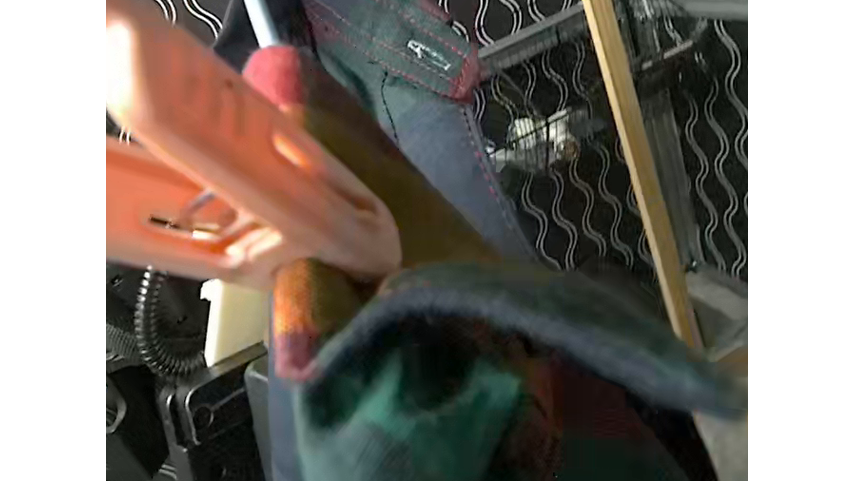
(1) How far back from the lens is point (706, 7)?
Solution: Approximately 28.7 inches.
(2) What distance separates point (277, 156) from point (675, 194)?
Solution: That's roughly 38.1 inches.
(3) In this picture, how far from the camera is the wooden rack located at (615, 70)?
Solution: 25.0 inches, roughly.
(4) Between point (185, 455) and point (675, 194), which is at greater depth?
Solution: Point (675, 194), by depth.
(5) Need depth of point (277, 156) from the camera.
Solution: That's 3.0 inches.
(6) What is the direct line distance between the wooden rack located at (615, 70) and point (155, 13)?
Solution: About 24.7 inches, straight-line.
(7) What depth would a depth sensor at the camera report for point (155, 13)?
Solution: That's 2.5 inches.
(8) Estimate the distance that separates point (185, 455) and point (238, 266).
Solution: Around 9.9 inches.
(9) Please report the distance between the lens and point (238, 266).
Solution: 3.2 inches, roughly.
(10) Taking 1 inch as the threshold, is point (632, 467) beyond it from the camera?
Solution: yes
